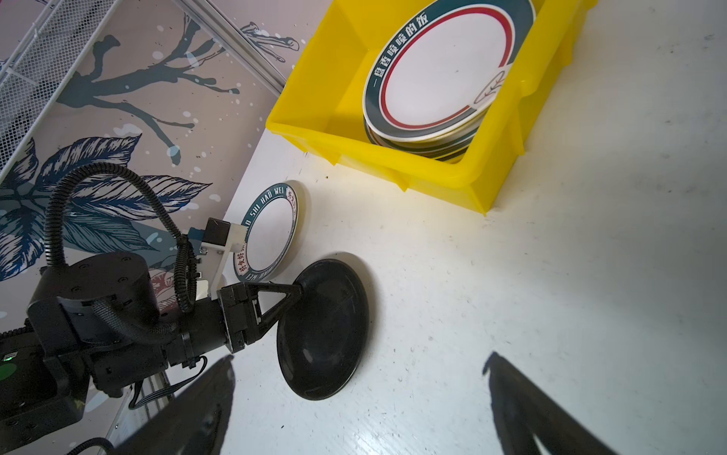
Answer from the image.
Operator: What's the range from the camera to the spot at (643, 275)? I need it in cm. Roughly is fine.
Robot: The spot at (643, 275) sits 18 centimetres from the camera.
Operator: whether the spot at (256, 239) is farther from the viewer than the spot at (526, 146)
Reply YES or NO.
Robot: YES
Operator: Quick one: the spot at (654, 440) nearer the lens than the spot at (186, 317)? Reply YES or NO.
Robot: YES
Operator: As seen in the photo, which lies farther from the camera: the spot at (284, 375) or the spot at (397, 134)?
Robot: From the camera's viewpoint, the farther of the spot at (284, 375) and the spot at (397, 134) is the spot at (284, 375).
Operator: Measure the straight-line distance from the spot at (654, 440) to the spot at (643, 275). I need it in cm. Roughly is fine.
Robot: The spot at (654, 440) and the spot at (643, 275) sit about 9 centimetres from each other.
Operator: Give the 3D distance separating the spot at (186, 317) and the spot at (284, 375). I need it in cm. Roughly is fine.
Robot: Measured point to point, the spot at (186, 317) and the spot at (284, 375) are 13 centimetres apart.
